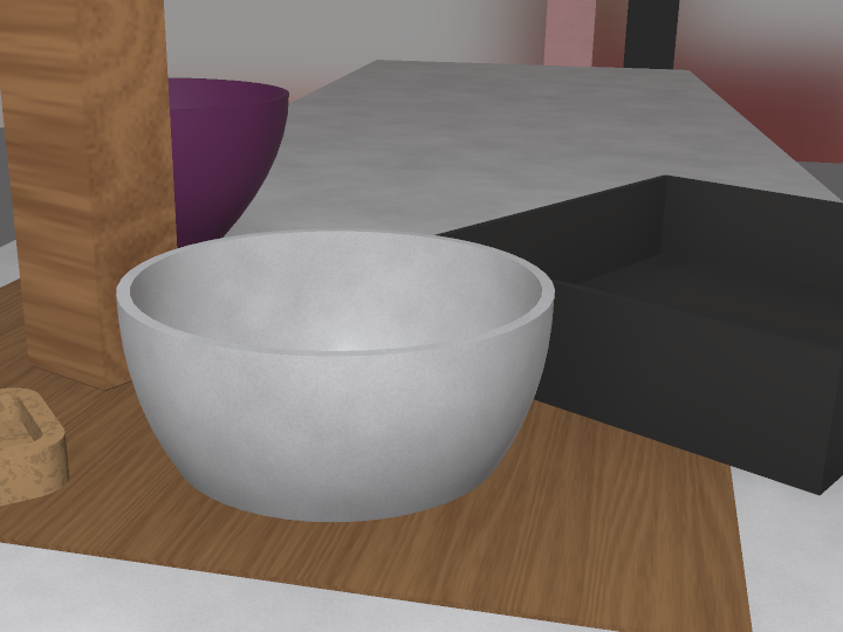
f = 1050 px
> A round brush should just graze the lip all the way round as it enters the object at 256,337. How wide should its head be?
12.9 cm.
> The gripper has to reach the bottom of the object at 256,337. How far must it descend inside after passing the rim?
5.3 cm.
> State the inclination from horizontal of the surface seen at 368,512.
62°.
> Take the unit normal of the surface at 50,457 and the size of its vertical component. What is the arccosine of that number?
90°.
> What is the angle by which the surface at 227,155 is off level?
72°.
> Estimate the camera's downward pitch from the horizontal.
19°.
